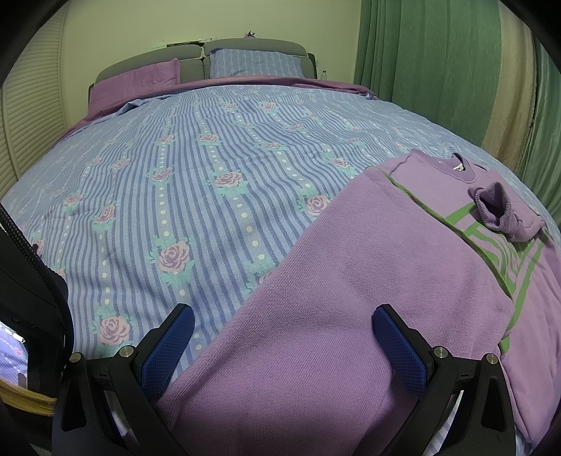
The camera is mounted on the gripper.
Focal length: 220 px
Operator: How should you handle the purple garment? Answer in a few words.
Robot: Grip it gently, avoid snagging.
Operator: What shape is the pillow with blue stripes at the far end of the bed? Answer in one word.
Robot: Rectangular
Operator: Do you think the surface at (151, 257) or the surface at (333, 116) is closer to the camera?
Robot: the surface at (151, 257)
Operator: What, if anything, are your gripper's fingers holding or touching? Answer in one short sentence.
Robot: My gripper's fingers are touching the purple garment on the bed.
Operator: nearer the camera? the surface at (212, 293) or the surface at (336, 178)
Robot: the surface at (212, 293)
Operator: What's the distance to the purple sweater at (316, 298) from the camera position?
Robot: approx. 3.5 in
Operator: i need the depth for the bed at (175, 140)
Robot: approx. 7.8 in
